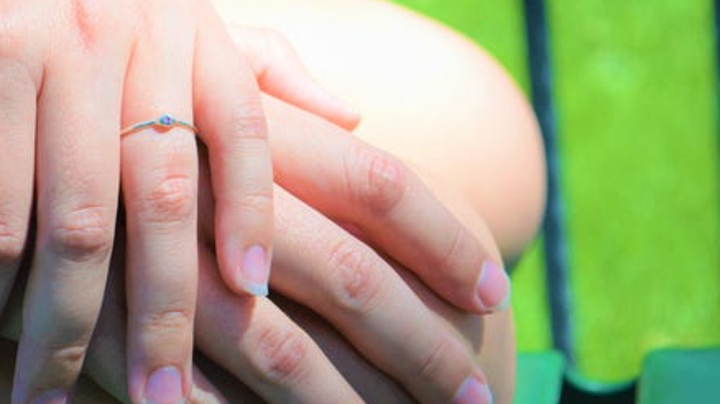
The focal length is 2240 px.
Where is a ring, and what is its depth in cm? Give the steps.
Position in the image: (160, 125)
Endpoints: (119, 133), (191, 123)
Size in the image = √((191 − 119)² + (133 − 123)²) = 73 px
Actual size ≈ 1.8 cm
Depth = focal length × actual size ÷ size in the image = 2240 × 1.8 ÷ 73 = 55.2 cm
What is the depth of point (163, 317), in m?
0.544
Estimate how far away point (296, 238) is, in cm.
56.5
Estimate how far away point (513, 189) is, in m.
0.699
